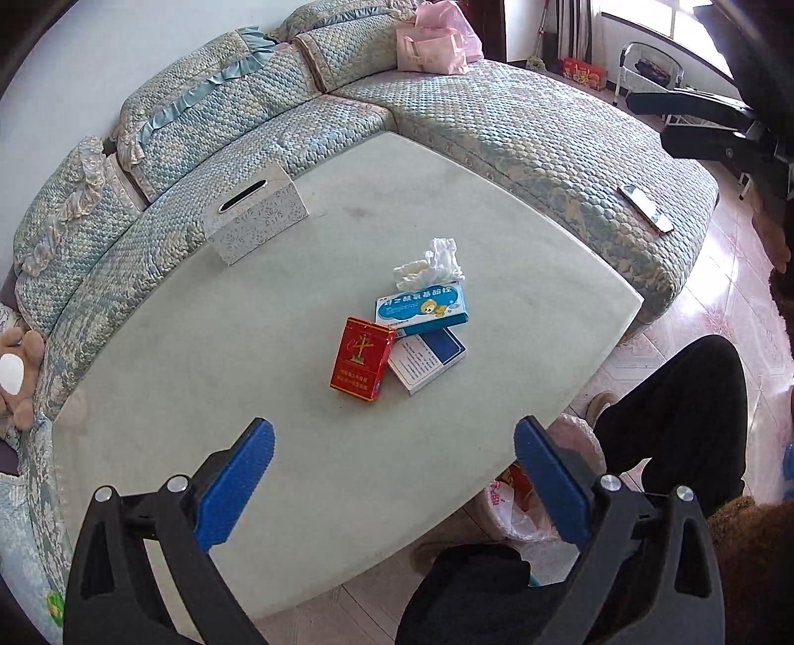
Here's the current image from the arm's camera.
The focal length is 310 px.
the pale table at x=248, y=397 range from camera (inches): 15.2
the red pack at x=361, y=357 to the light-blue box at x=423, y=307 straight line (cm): 9.4
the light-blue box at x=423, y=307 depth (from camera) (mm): 358
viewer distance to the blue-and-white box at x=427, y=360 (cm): 34.7
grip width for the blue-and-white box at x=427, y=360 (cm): 5.7
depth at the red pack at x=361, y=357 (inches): 13.5
